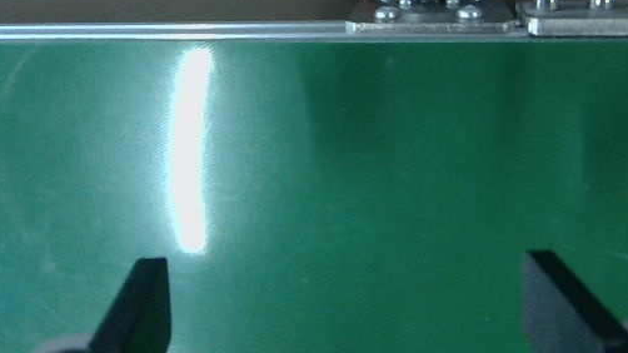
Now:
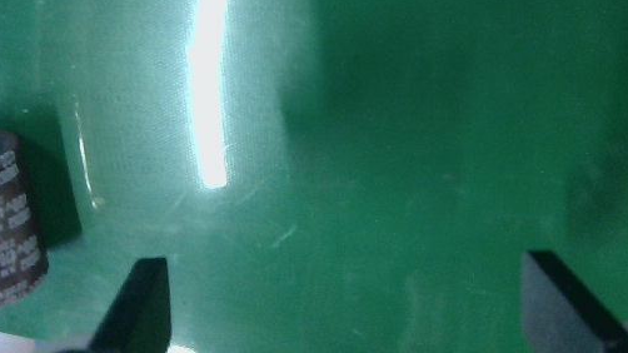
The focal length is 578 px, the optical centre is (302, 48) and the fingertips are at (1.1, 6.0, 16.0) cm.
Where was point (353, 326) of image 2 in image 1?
out of view
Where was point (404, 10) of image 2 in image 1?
[363, 76]
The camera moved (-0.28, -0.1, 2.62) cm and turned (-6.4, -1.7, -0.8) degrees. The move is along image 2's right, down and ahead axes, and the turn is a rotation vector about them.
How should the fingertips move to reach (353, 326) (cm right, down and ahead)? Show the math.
Same point in image 1: out of view, so can't triangulate
Depth by eye ≈ 18.4 cm
Right of the camera = (x - centre x) * depth / focal length = (353 - 302) * 18.4 / 578 = 1.6 cm
Down from the camera = (y - centre y) * depth / focal length = (326 - 48) * 18.4 / 578 = 8.8 cm
Offset = (right, down, depth) - fingertips = (1.6, 8.8, 18.4) - (1.1, 6.0, 16.0) = (0.5, 2.8, 2.4) cm
Between the fingers? no
